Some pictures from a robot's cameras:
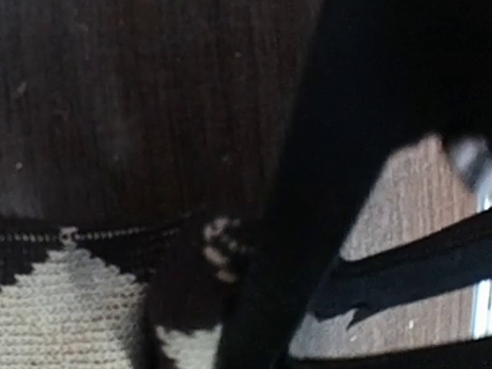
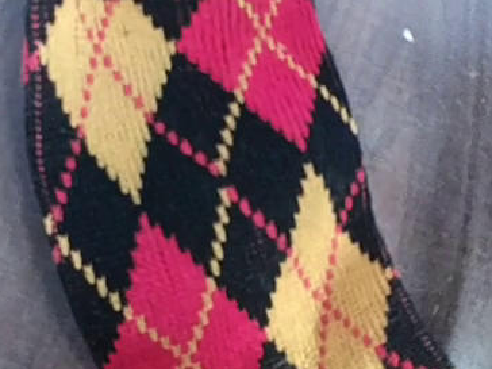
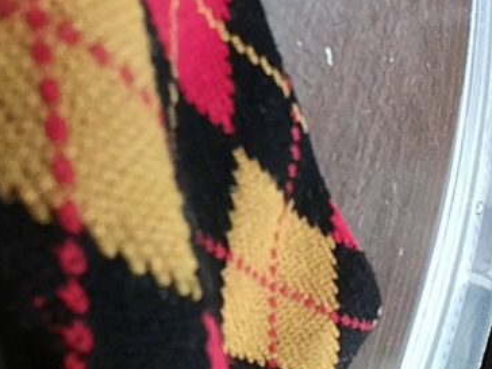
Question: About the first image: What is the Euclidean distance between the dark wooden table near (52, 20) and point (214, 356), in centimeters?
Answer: About 6.5 cm

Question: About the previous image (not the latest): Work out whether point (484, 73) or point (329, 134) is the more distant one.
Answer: Point (484, 73)

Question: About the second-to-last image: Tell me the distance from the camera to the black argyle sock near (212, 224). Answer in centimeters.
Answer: About 9.4 cm

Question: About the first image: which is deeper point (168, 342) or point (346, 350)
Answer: Point (346, 350)

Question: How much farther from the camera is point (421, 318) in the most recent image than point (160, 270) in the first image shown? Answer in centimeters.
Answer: 15.4 cm

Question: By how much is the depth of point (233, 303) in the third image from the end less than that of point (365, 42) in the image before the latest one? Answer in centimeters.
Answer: 4.3 cm

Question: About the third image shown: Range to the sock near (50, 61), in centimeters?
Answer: About 4.5 cm

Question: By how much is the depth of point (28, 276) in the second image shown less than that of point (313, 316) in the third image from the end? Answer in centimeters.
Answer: 2.7 cm

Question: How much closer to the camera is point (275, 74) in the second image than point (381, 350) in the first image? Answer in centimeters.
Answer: 4.1 cm

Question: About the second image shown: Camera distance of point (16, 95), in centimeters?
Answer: About 9.4 cm

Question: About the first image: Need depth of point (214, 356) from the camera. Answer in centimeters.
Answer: About 7.5 cm

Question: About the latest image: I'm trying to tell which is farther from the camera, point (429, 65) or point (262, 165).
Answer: Point (429, 65)

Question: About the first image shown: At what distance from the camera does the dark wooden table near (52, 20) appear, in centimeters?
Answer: About 7.1 cm

